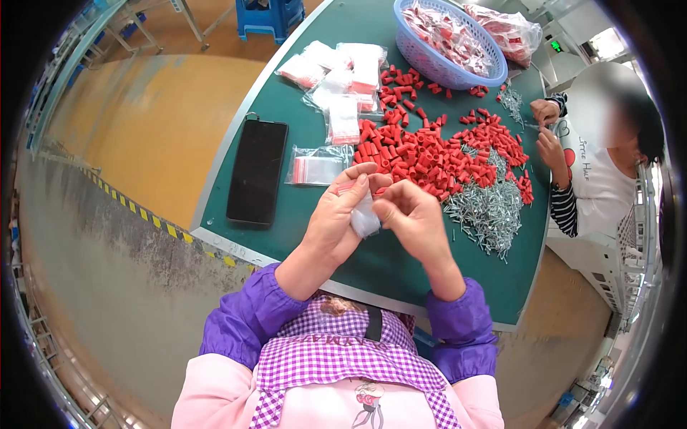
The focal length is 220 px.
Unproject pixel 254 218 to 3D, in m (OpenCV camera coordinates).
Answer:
(-0.130, -0.009, 0.308)

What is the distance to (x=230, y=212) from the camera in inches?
11.86

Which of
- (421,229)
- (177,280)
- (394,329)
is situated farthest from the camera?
(177,280)

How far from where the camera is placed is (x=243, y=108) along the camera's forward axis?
315 millimetres

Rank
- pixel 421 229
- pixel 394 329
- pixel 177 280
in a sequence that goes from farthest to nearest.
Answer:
pixel 177 280 → pixel 394 329 → pixel 421 229

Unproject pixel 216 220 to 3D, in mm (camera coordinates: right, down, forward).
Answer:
(-203, -7, 312)

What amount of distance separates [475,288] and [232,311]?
1.133 feet

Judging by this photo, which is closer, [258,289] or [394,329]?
[258,289]

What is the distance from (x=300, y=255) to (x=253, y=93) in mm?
293

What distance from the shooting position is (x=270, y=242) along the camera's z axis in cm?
32.7

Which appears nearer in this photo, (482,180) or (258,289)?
(258,289)

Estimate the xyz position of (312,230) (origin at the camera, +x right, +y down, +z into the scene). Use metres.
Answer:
(-0.035, 0.007, 0.255)

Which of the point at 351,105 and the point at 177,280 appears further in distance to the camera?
the point at 177,280

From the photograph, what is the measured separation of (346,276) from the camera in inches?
13.55

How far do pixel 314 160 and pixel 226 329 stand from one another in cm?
27.7

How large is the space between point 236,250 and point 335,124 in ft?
0.833

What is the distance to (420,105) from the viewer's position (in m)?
0.370

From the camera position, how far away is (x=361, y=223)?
27.8 centimetres

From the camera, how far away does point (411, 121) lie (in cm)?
35.8

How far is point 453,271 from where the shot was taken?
25.2cm

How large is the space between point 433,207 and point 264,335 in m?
0.277

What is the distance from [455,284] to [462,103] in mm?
387

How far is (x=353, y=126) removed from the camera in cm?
32.4
